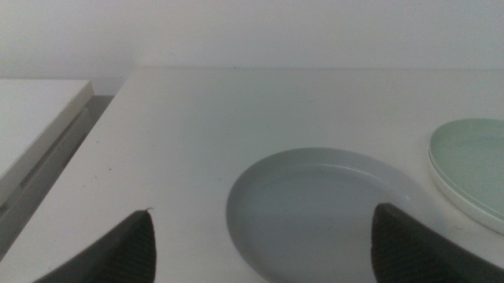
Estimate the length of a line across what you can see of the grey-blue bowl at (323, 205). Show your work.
Physical span ≈ 18.2 cm
Edges: (226, 215), (439, 215)
Span in pixels = 439 − 226 = 213 px
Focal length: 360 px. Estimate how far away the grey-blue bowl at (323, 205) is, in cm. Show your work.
Depth = focal length × physical span ÷ span in pixels = 360 × 18.2 ÷ 213 = 30.8 cm
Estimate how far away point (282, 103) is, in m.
0.501
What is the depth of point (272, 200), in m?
0.337
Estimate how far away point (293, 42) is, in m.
0.586
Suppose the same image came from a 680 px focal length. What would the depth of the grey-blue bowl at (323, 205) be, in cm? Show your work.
Depth = focal length × physical span ÷ span in pixels = 680 × 18.2 ÷ 213 = 58.1 cm
